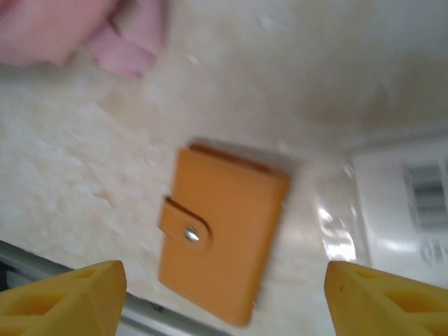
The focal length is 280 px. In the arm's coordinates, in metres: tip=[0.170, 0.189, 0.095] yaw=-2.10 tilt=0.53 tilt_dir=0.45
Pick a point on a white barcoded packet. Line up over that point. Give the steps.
White barcoded packet: at (414, 203)
Going straight down, the gripper lands at: (280, 213)
Gap right in the picture ≈ 0.065 m
Gap up in the picture ≈ 0.011 m
Picture right, in the arm's axes = (cos(yaw), sin(yaw)) = (cos(-2.10), sin(-2.10)) = (-0.505, -0.863)
Picture up, in the arm's axes = (-sin(yaw), cos(yaw)) = (0.863, -0.505)
Move = gap right × picture right + gap up × picture up = 0.065 × (-0.505, -0.863) + 0.011 × (0.863, -0.505) = (-0.023, -0.062) m
New position = tip + move = (0.170, 0.189) + (-0.023, -0.062) = (0.147, 0.127) m
Length of the move = √((-0.023)² + (-0.062)²) = 0.066 m
Lined up already (within 0.02 m)? 0.066 ≥ 0.02, so no
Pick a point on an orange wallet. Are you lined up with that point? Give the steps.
Orange wallet: at (220, 230)
Going straight down, the gripper lands at: (280, 213)
Gap right in the picture ≈ -0.036 m
Gap up in the picture ≈ -0.015 m
Picture right, in the arm's axes = (cos(yaw), sin(yaw)) = (cos(-2.10), sin(-2.10)) = (-0.505, -0.863)
Picture up, in the arm's axes = (-sin(yaw), cos(yaw)) = (0.863, -0.505)
Move = gap right × picture right + gap up × picture up = -0.036 × (-0.505, -0.863) + (-0.015) × (0.863, -0.505) = (0.005, 0.039) m
New position = tip + move = (0.170, 0.189) + (0.005, 0.039) = (0.175, 0.228) m
Length of the move = √(0.005² + 0.039²) = 0.039 m
Lined up (within 0.02 m)? 0.039 ≥ 0.02, so no
